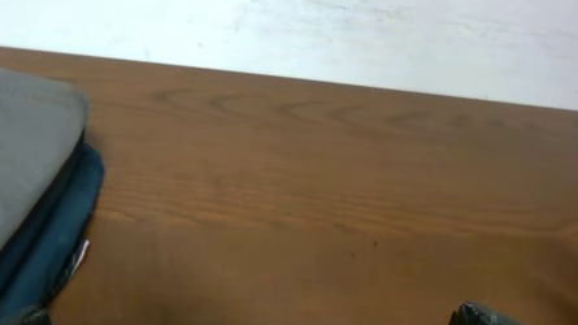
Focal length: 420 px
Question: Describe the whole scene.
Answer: A brown wood-grain surface fills most of the view, with a pale, whitish area beyond its far edge. A soft-looking grey and dark blue item is partly visible at the left, and a couple of tiny dark specks lie on the wood. Dark tips, probably the gripper's, poke in along the bottom edge.

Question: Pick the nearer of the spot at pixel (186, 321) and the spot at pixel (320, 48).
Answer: spot at pixel (186, 321)

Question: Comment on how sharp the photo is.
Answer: The photo is somewhat soft and blurry, with little fine detail visible.

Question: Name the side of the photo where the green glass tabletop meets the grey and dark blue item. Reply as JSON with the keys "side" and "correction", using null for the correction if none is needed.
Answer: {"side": "left", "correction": "The surface is brown with a wood grain, not green glass."}

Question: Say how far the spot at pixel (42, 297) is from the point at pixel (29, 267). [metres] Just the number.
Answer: 0.03

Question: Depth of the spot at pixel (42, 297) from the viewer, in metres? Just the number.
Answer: 0.35

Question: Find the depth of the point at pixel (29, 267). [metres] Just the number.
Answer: 0.33

